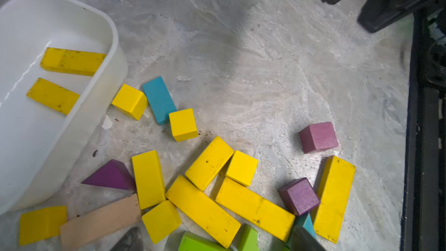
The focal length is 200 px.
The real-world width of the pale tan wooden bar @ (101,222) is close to 30 mm.
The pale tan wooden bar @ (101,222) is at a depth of 221 mm.
